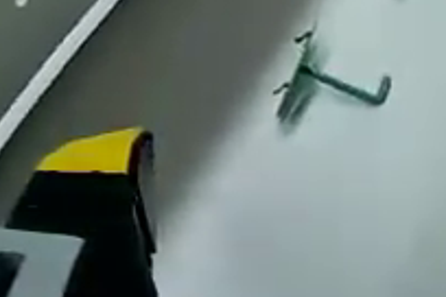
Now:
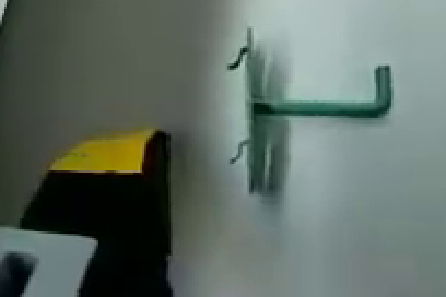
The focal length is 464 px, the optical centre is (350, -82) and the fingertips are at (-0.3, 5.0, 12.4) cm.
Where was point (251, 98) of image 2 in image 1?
[301, 62]
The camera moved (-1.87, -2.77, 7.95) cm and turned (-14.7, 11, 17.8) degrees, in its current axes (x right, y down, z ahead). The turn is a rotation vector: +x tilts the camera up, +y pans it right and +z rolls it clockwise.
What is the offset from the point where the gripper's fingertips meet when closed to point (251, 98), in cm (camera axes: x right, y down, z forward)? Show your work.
In image 1: (301, 62)
Lens distortion: large, but it mostly cancels out here
Corrected for the turn = (301, 62) rotated by (14.7, -11, -17.8) degrees = (242, -36)
Disparity in y = -36 - 98 = -134 px
Pixels from centre = -36 - (-82) = 46 px
Depth = (focal length × move down - pixels from centre × move ahead) / disparity = (464 × (-2.77) - 46 × 7.95) / (-134) = (-1285.28 - 365.7) / (-134) = -1650.98 / (-134) = 12.3 cm
Right of the camera ≈ -2.8 cm
Down from the camera ≈ 5.2 cm
Offset = (right, down, depth) - fingertips = (-2.8, 5.2, 12.3) - (-0.3, 5.0, 12.4) = (-2.5, 0.2, -0.1) cm
Between the fingers? maybe
